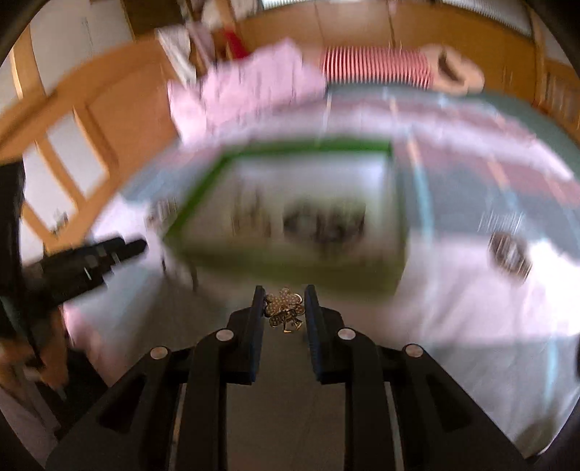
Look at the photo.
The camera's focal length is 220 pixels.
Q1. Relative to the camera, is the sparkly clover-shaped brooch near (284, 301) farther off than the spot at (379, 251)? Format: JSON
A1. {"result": false}

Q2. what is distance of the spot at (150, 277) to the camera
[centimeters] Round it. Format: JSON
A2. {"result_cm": 30}

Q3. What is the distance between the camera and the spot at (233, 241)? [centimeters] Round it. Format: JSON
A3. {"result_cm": 31}

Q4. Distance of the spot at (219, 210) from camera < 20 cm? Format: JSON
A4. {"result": false}

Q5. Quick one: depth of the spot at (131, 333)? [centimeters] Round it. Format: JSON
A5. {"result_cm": 23}

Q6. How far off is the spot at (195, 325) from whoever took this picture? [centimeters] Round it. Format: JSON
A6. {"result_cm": 23}

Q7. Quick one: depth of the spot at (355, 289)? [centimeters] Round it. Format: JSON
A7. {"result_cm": 20}

